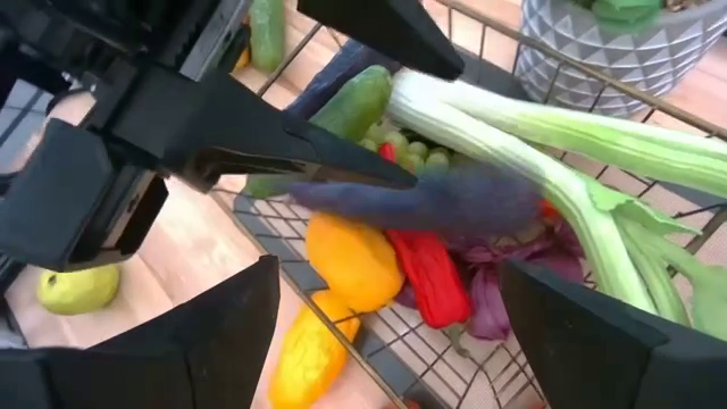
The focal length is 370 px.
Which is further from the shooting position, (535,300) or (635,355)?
(535,300)

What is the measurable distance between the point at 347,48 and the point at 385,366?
272 mm

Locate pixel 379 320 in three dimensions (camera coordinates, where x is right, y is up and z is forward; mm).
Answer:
(19, -104, 341)

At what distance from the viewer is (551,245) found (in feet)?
0.814

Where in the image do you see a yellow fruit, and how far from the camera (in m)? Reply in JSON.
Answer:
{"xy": [353, 261], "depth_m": 0.235}

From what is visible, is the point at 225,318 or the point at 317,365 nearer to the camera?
the point at 225,318

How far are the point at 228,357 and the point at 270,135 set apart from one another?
66mm

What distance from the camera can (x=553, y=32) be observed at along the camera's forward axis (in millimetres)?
246

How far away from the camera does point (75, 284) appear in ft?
1.343

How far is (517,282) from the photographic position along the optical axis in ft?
0.316

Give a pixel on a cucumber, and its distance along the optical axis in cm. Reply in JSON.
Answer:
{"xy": [353, 102], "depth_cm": 24.9}

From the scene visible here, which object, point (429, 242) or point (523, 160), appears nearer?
point (523, 160)

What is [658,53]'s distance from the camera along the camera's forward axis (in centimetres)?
22.7

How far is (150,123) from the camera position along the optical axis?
0.332 ft

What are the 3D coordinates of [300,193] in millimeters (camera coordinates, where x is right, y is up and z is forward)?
(-38, 10, 238)

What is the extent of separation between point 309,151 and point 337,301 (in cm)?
22.2

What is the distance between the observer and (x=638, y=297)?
14.9cm

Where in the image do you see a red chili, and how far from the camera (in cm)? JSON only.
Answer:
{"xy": [432, 278], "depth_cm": 23.3}

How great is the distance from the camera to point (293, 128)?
117 mm

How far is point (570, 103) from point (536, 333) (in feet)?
0.884
